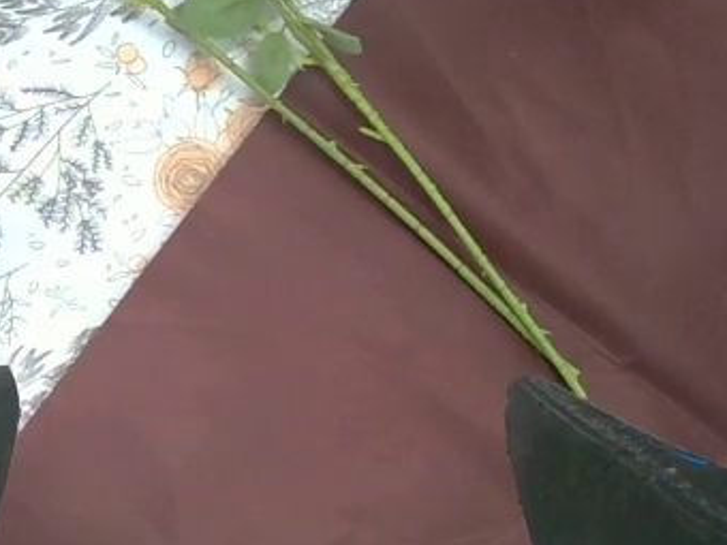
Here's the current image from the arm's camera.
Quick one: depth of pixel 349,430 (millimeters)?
about 433 mm
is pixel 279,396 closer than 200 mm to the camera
no
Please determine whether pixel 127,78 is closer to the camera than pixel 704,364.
yes
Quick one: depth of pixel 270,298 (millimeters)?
about 426 mm
